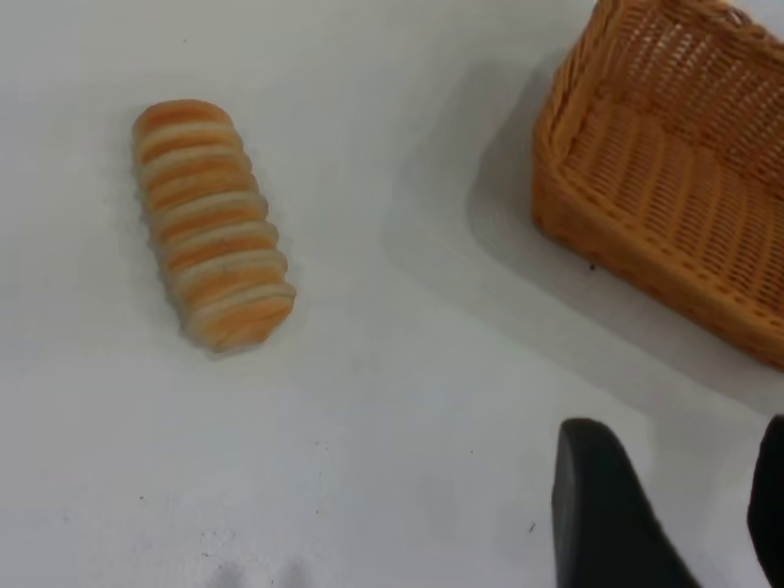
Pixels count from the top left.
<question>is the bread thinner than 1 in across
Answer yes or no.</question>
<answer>no</answer>
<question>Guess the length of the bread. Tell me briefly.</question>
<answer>Maybe 5.7 in.</answer>
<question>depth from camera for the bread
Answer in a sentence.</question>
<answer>The camera is 15.3 in from the bread.</answer>
